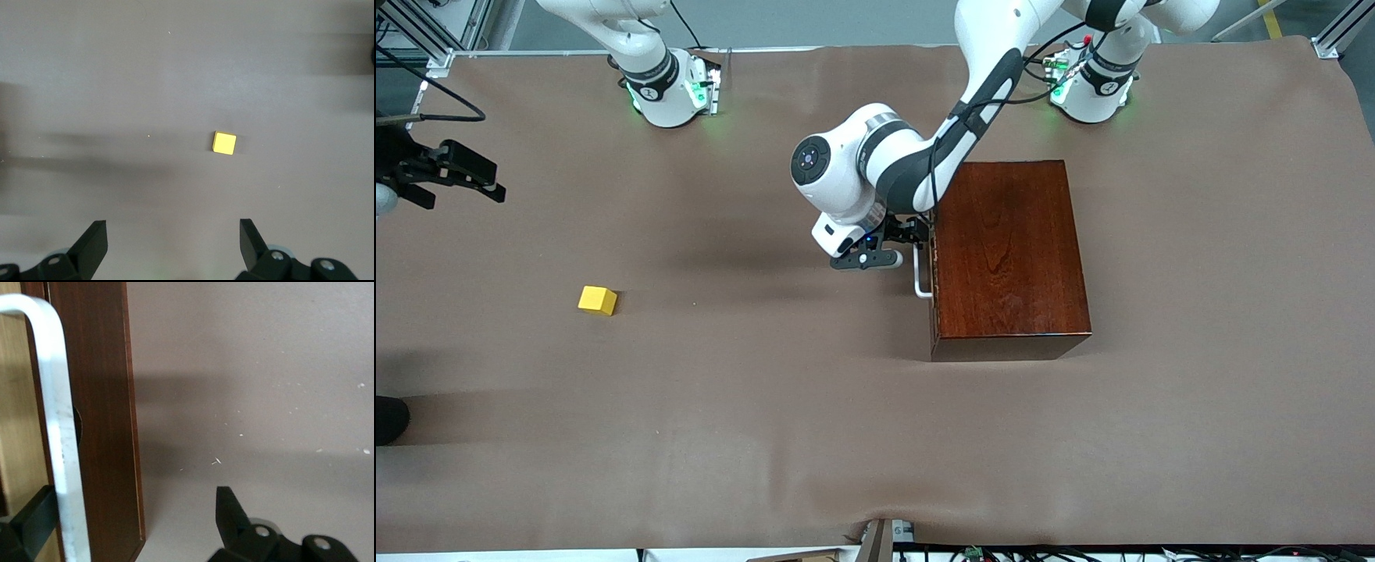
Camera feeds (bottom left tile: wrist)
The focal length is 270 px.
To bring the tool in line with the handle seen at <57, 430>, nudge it left.
